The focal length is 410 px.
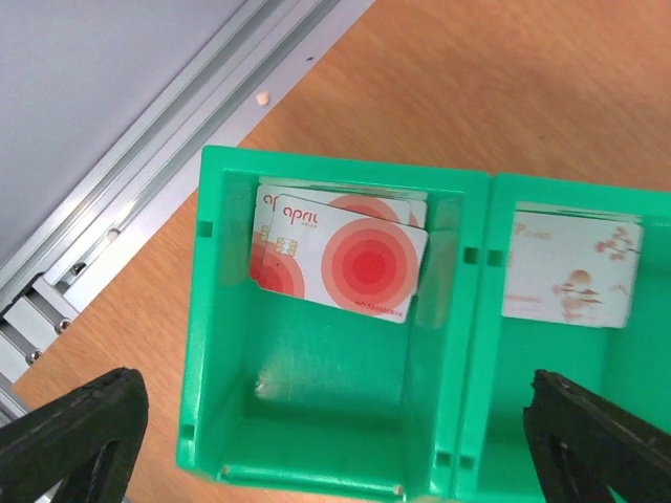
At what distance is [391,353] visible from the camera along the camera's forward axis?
0.826 feet

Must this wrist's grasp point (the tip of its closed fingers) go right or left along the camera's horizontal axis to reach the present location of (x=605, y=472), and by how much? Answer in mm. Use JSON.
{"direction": "right", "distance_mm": 44}

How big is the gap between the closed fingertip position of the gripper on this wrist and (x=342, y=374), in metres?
0.16

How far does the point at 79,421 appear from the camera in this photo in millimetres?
71

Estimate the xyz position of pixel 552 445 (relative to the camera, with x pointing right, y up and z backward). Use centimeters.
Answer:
(4.5, -4.0, -8.3)

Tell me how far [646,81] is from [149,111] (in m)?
0.31

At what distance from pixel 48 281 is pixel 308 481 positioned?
0.21 metres

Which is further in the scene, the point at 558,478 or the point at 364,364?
the point at 364,364

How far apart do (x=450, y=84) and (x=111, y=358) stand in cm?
27.0

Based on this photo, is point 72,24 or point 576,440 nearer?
point 576,440

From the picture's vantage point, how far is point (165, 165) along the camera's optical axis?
10.45 inches

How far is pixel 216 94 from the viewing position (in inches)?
10.43

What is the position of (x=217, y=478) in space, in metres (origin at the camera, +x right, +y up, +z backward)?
(-0.059, -0.119, -0.210)

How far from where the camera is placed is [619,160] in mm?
244

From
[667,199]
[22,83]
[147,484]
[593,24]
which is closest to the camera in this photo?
[667,199]

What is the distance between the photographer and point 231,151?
169 mm

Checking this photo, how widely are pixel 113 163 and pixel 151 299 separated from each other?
94 mm

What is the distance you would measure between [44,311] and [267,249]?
0.17m

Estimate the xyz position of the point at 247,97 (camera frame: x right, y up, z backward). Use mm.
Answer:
(-54, 97, -264)

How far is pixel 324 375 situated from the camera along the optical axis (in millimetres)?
254

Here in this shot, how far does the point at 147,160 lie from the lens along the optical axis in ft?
0.88

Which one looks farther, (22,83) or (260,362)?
(260,362)

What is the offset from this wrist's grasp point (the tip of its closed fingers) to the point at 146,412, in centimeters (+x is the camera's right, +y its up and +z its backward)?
(-4.4, -0.5, 0.0)

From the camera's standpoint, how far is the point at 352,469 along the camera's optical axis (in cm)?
21.9

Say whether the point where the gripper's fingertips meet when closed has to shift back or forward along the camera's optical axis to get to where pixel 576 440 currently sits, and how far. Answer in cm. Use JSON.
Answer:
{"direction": "back", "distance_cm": 2.1}

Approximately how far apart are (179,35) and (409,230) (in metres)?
0.18

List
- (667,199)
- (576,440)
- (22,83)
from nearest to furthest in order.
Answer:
(576,440)
(667,199)
(22,83)
